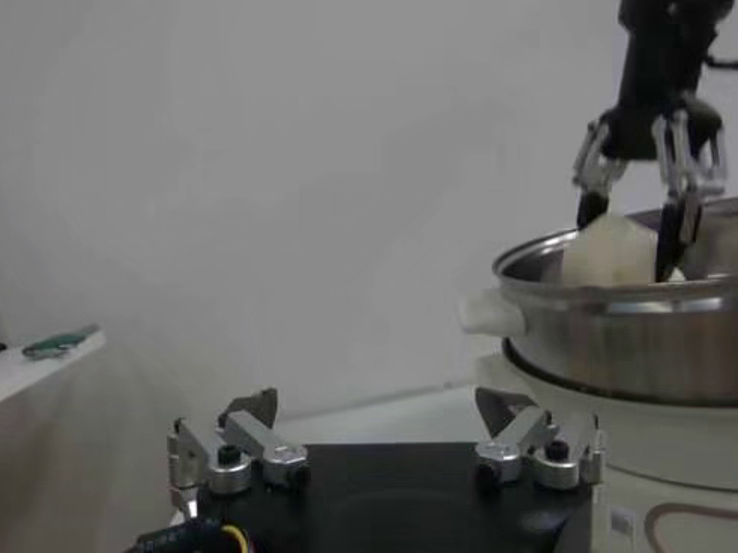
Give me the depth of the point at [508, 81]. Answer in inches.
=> About 26.5 in from the camera.
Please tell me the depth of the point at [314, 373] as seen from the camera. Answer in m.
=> 0.752 m, roughly.
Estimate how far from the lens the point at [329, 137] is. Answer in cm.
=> The camera is 68.9 cm from the point at [329, 137].
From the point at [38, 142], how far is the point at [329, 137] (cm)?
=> Somewhere around 42.0 cm.
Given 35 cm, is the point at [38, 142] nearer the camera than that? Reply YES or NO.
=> NO
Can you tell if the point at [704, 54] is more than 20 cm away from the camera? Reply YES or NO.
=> YES
